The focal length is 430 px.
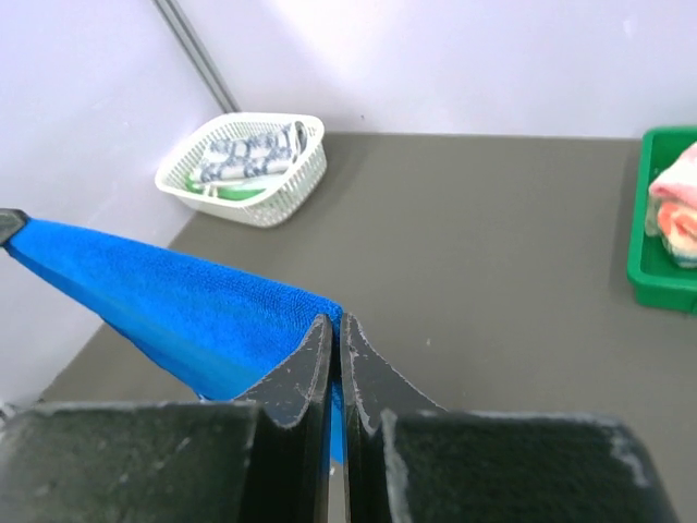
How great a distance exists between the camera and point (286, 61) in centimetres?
81.7

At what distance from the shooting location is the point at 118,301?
225mm

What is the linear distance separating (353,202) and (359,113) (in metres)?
0.206

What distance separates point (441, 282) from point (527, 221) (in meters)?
0.149

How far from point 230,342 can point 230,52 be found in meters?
0.853

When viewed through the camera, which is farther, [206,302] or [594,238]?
[594,238]

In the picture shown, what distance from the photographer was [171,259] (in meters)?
0.202

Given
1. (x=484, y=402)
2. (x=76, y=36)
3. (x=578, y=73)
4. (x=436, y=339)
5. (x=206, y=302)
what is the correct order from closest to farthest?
(x=206, y=302) < (x=484, y=402) < (x=436, y=339) < (x=578, y=73) < (x=76, y=36)

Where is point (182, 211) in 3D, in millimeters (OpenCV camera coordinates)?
(-372, -119, 953)

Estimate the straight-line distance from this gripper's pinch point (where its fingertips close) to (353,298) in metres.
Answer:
0.463

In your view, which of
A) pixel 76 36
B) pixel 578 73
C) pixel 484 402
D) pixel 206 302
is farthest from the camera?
pixel 76 36

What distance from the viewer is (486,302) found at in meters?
0.533

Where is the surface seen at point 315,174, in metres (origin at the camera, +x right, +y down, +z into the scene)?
(-0.061, -0.166, 0.784)

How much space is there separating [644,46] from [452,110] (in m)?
0.278

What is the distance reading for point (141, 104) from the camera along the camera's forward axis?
83.4cm

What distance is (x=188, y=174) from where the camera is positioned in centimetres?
92.4

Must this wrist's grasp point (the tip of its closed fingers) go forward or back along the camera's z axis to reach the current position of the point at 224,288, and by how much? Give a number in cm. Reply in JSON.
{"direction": "forward", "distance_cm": 3.1}

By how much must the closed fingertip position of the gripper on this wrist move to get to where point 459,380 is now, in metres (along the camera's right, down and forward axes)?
(0.129, 0.111, 0.334)

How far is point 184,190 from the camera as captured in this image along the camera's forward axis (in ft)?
2.972

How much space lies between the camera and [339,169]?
819 millimetres

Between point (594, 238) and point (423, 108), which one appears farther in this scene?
point (423, 108)

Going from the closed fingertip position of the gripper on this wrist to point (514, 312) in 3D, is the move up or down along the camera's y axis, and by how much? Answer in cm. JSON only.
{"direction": "down", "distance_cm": 3.6}

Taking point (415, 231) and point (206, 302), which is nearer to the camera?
point (206, 302)

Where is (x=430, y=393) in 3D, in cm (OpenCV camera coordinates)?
(9.4, 14.7, 48.5)

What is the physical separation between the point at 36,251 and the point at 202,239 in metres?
0.565

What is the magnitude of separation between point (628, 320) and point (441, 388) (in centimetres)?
21.6

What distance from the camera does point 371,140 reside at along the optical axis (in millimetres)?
843
